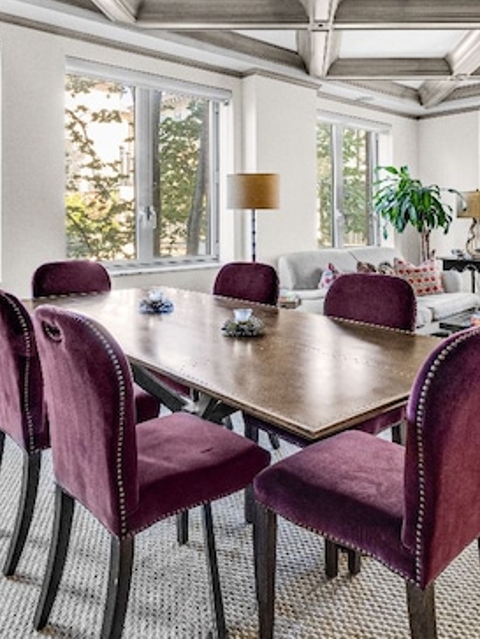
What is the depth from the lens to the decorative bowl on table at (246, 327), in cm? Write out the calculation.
Edge pixels: (221, 329), (264, 327)
True span across the line of sight ≈ 15.8 cm
Span in the image = √((264 - 221)² + (329 - 327)²) = 43 px
Focal length ≈ 600 px
Depth = focal length · true span / span in the image = 600 · 15.8 / 43 = 220.5 cm
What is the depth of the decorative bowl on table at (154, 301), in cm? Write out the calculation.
Edge pixels: (138, 306), (174, 306)
True span across the line of sight ≈ 16.2 cm
Span in the image = 174 - 138 = 36 px
Depth = focal length · true span / span in the image = 600 · 16.2 / 36 = 270.0 cm
